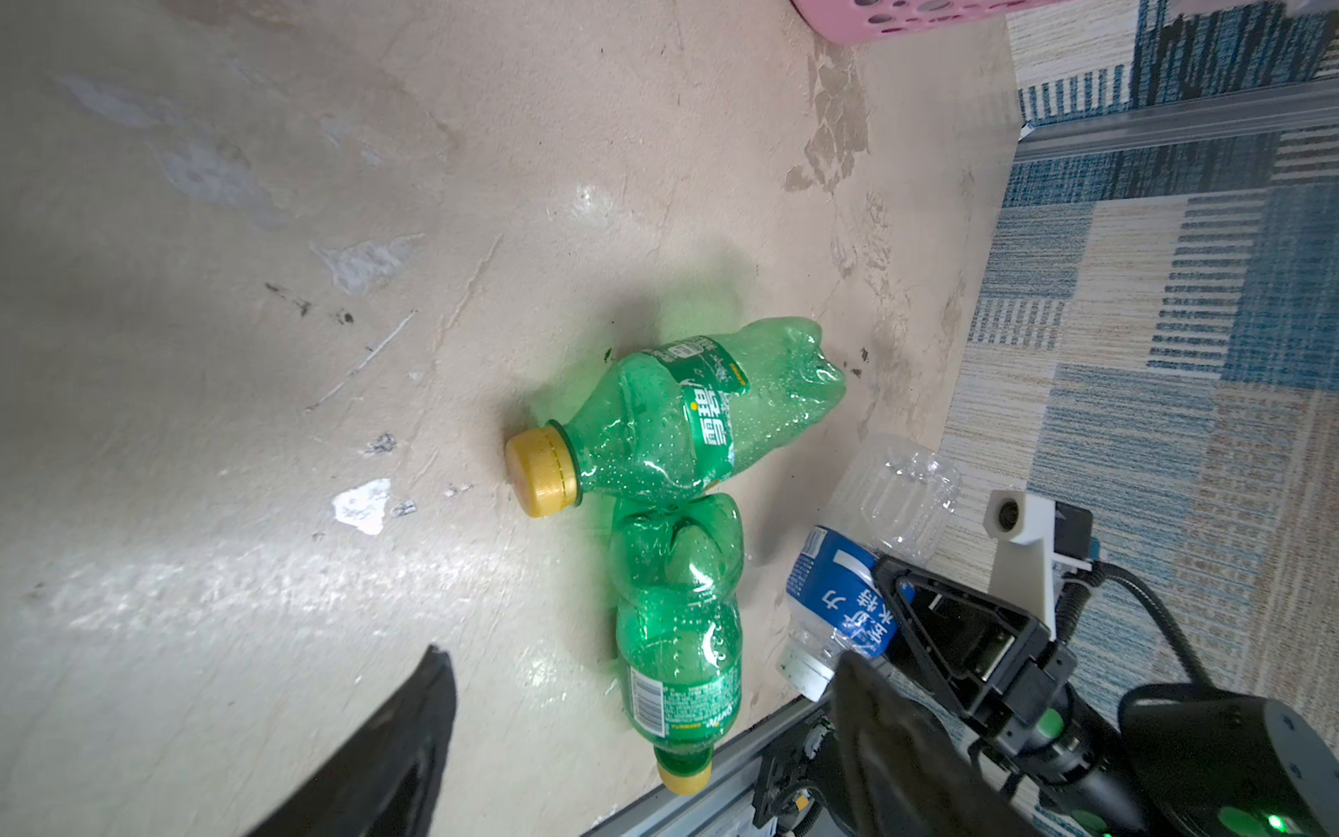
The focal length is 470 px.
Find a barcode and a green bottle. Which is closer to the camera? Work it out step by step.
Barcode: at (648, 690), depth ≈ 20.9 cm
Green bottle: at (694, 405), depth ≈ 17.9 cm
Compare the depths: 17.9 < 20.9
Closer: green bottle
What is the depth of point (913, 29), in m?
0.247
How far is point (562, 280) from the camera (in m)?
0.185
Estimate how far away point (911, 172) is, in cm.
41.2
